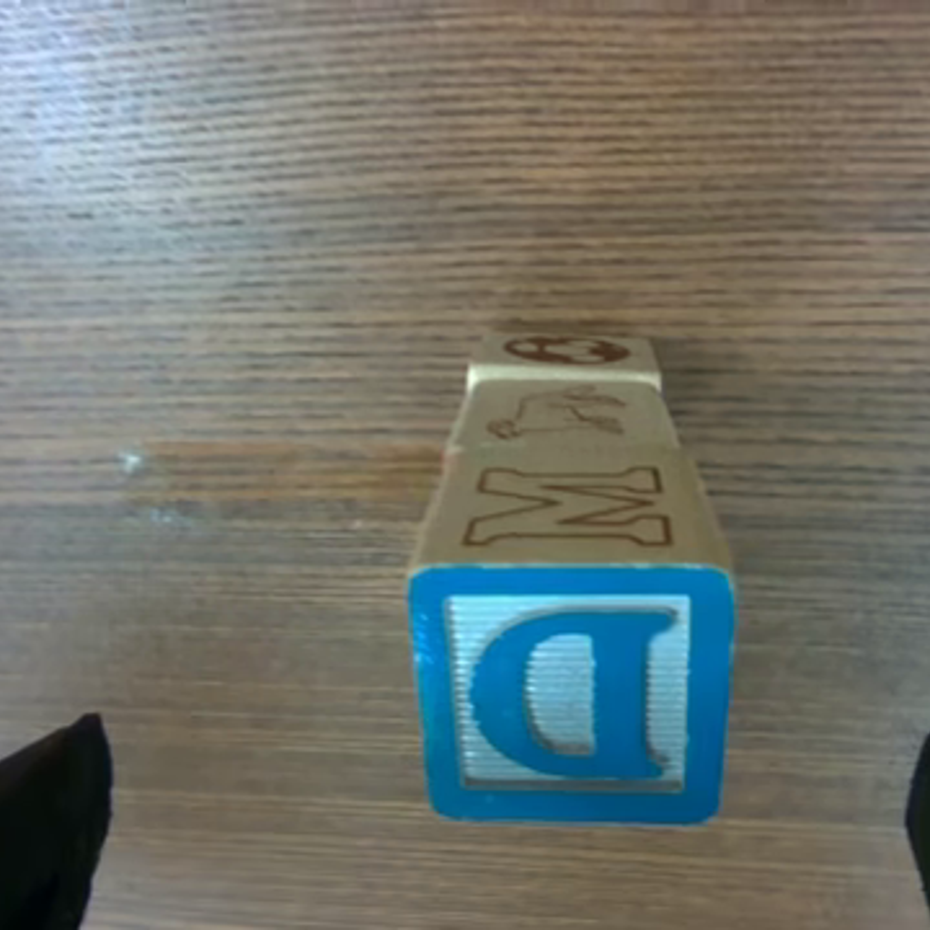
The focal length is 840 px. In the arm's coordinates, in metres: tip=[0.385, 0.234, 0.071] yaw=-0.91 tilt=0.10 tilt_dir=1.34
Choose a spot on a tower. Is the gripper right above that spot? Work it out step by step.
Tower: at (569, 678)
Spot straight below the gripper: (507, 770)
Gap right in the image ≈ 0.006 m
Gap up in the image ≈ 0.018 m
Image right, in the arm's axes = (cos(yaw), sin(yaw)) = (cos(-0.91), sin(-0.91)) = (0.614, -0.790)
Image up, in the arm's axes = (-sin(yaw), cos(yaw)) = (0.790, 0.614)
Move = gap right · image right + gap up · image up = 0.006 · (0.614, -0.790) + 0.018 · (0.790, 0.614) = (0.018, 0.006) m
New position = tip + move = (0.385, 0.234) + (0.018, 0.006) = (0.403, 0.240) m
Length of the move = √(0.018² + 0.006²) = 0.019 m
Lined up (within 0.02 m)? 0.019 < 0.02, so yes
